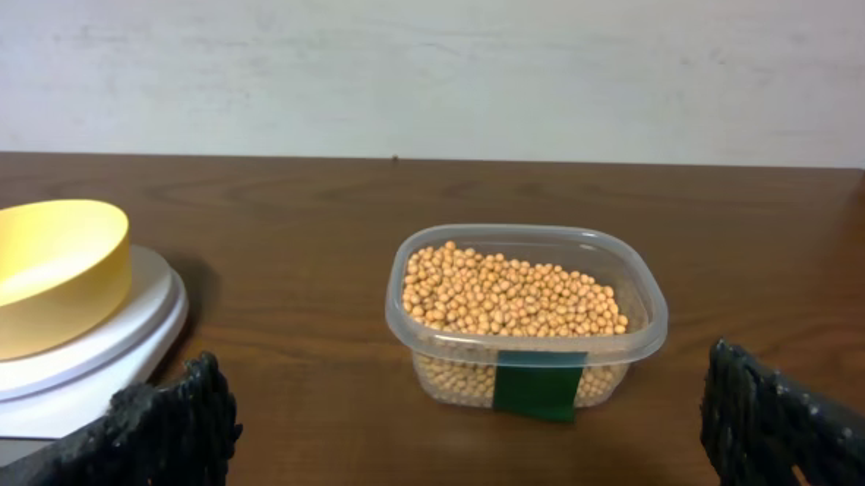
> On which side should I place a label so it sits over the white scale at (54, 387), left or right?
left
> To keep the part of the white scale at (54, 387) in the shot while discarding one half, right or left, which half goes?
right
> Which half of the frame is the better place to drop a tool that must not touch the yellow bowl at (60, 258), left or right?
right
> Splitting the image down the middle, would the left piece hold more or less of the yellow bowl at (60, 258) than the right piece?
more
